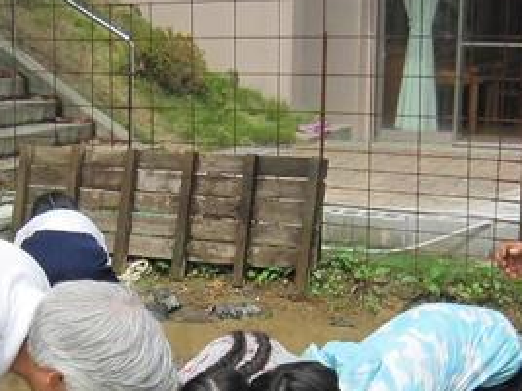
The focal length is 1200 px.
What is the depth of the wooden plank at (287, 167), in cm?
628.9
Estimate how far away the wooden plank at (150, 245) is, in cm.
645.7
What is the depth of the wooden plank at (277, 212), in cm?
621.5
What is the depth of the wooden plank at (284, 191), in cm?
625.4
